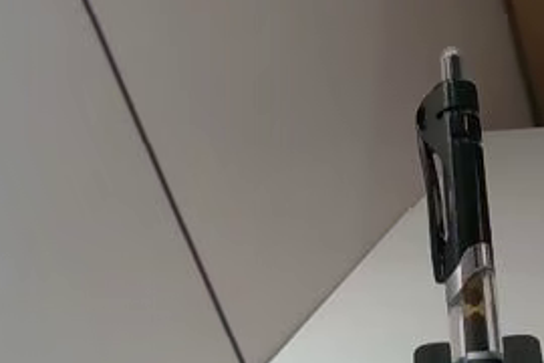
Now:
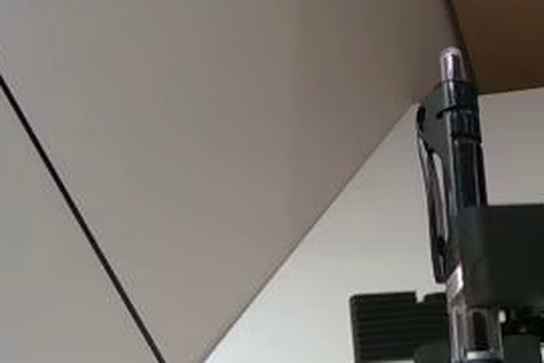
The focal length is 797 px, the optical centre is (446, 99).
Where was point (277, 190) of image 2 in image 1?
[349, 203]
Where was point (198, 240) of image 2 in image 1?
[277, 244]
